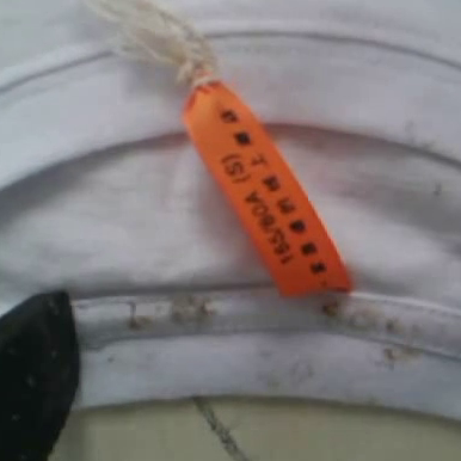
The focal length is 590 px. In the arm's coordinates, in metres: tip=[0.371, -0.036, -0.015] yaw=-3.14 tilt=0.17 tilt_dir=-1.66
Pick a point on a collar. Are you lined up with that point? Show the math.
Collar: pixel (301, 325)
Spot straight below the gripper: (295, 330)
Gap right in the picture ≈ 0.001 m
Gap up in the picture ≈ 0.002 m
Picture right, in the arm's axes = (cos(yaw), sin(yaw)) = (cos(-3.14), sin(-3.14)) = (-1.000, -0.002)
Picture up, in the arm's axes = (-sin(yaw), cos(yaw)) = (0.002, -1.000)
Move = gap right × picture right + gap up × picture up = 0.001 × (-1.000, -0.002) + 0.002 × (0.002, -1.000) = (-0.001, -0.002) m
Target = tip + move = (0.371, -0.036) + (-0.001, -0.002) = (0.370, -0.038) m
Length of the move = √((-0.001)² + (-0.002)²) = 0.002 m
Lined up (within 0.02 m)? 0.002 < 0.02, so yes
